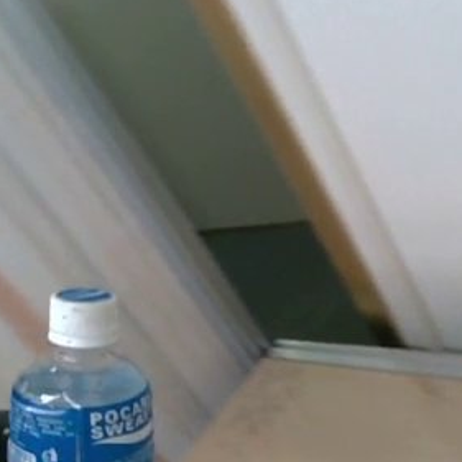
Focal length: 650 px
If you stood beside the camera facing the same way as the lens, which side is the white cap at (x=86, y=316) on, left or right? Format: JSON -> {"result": "left"}
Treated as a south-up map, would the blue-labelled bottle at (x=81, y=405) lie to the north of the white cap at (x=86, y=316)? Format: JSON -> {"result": "yes"}
